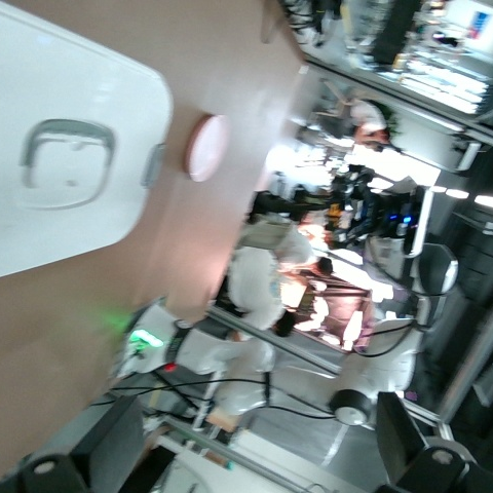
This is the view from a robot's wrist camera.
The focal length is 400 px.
sideways and vertical correction to aim the gripper at the box at (37,175)? Roughly is fine. Tell me briefly. Roughly 0.22 m to the left and 0.11 m up.
how far do the fingers have to go forward to get to the box at (37,175)
Roughly is fine. Tell me briefly. Around 0.21 m forward.
